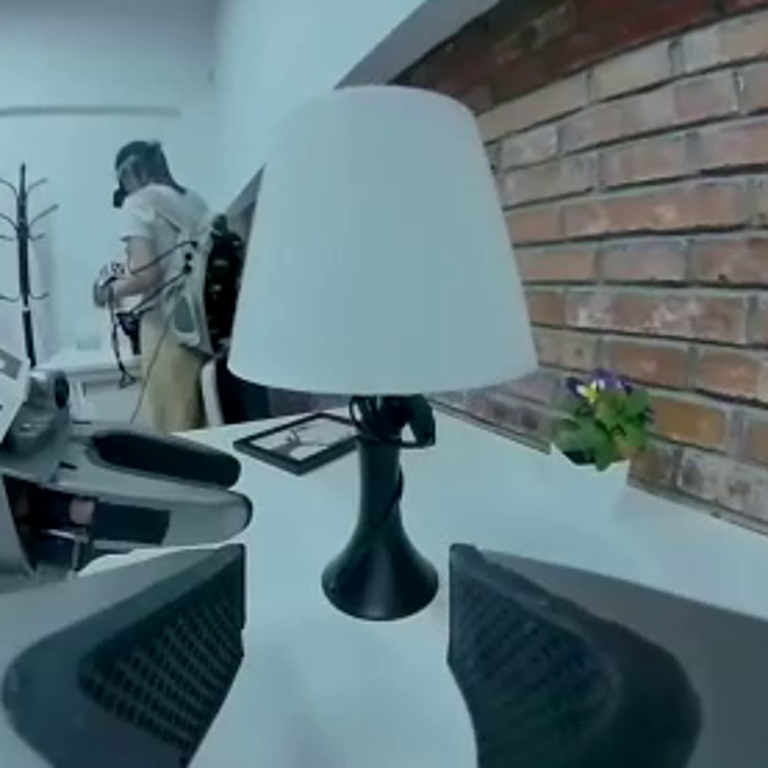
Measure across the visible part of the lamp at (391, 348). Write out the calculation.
Actual size ≈ 15.5 cm
Opposite edges: (259, 380), (526, 317)
Size in pixels = √((526 - 259)² + (380 - 317)²) = 274 px
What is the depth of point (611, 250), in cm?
46.8
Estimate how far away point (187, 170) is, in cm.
222.0
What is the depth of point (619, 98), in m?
0.425
